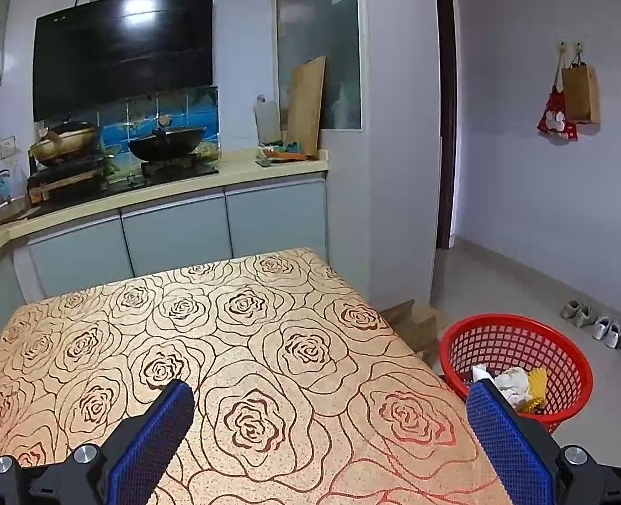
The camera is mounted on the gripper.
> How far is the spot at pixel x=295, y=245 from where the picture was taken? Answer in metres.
1.288m.
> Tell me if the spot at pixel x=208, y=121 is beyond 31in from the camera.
Yep.
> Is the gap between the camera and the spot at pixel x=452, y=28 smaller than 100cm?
Nope.
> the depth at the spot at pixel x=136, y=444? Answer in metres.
0.067m.
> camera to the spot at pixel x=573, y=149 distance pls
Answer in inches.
57.0in.
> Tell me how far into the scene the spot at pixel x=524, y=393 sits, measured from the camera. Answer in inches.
12.7in.
